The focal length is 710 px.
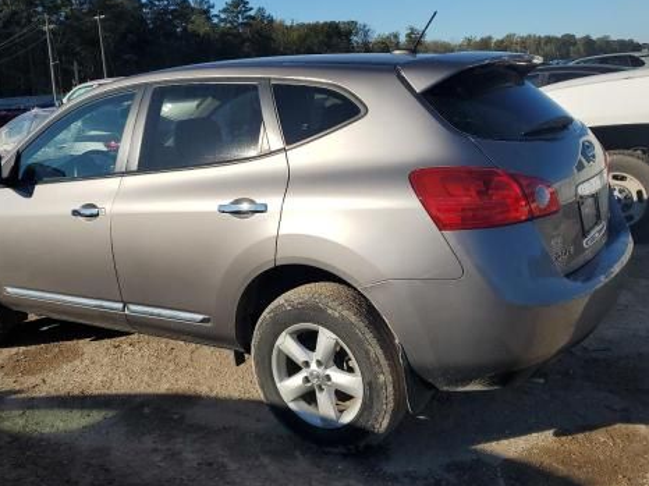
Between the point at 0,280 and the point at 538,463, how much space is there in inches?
128

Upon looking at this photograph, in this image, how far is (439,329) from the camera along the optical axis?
283 cm

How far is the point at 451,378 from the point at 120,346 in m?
2.57

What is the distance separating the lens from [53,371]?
14.1ft

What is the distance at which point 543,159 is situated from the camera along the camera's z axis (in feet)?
9.97

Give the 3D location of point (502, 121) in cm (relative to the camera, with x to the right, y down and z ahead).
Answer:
(78, -53, 315)

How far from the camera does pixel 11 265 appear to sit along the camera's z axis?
420cm

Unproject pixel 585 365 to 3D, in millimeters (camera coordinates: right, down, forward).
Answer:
(1479, 695, 4114)

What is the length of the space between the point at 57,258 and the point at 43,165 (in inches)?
23.8

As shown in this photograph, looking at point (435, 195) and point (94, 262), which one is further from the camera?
point (94, 262)

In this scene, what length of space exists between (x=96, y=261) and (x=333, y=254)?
5.01 ft

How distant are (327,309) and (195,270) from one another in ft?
2.49

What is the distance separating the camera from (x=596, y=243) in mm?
3347

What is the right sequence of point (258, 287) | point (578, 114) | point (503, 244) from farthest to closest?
1. point (578, 114)
2. point (258, 287)
3. point (503, 244)

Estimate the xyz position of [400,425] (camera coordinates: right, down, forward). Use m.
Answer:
(0.37, 0.90, 3.53)

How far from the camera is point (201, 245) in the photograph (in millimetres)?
3352

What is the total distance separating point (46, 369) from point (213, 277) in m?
1.68

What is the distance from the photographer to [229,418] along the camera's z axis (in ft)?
12.0

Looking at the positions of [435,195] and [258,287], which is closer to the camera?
[435,195]

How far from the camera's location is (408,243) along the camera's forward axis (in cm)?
282

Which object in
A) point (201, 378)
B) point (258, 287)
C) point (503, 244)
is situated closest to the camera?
point (503, 244)

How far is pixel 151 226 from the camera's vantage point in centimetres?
353

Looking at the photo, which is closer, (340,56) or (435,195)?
(435,195)
